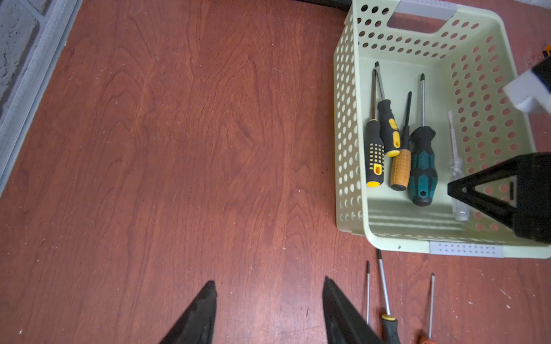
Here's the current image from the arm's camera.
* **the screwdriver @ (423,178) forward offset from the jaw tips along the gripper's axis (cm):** 17
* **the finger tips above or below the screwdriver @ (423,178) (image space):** below
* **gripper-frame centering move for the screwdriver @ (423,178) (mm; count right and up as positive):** 208, -32
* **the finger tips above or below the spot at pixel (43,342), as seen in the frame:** above
